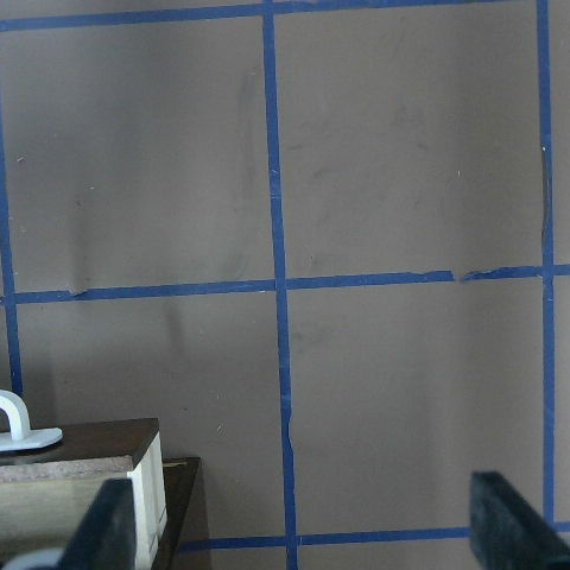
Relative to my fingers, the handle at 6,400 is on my left.
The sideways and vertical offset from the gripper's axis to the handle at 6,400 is 0.186 m to the left and 0.042 m down.
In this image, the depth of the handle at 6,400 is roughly 0.377 m.
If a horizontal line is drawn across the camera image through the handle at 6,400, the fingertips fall below it.
